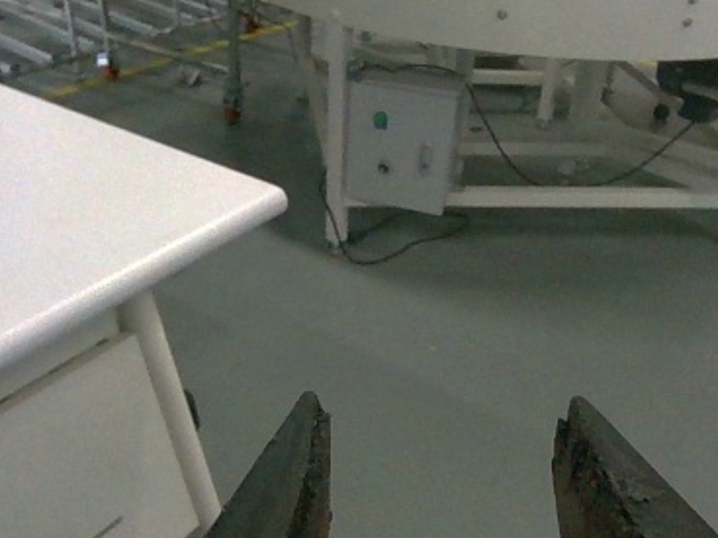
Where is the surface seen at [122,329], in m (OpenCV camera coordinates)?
(-0.246, 0.063, 0.817)

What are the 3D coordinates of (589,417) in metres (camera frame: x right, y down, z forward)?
(0.027, 0.017, 0.091)

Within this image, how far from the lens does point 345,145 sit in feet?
6.244

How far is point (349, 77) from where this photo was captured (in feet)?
6.012

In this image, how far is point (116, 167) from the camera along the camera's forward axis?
2.504ft

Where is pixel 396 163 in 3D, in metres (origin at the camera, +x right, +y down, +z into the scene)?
(0.088, -0.256, 1.896)

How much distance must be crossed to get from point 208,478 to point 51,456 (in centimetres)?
21.0

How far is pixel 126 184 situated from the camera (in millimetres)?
731

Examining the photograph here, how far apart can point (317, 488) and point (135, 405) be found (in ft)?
2.565

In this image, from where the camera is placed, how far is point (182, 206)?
699 millimetres

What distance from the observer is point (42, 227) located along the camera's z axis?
0.663 meters

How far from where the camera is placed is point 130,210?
691 millimetres

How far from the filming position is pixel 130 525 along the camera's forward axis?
843mm

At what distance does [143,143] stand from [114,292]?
26.0cm

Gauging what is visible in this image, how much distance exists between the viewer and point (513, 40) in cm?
160.9

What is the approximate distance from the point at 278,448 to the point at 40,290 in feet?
1.799
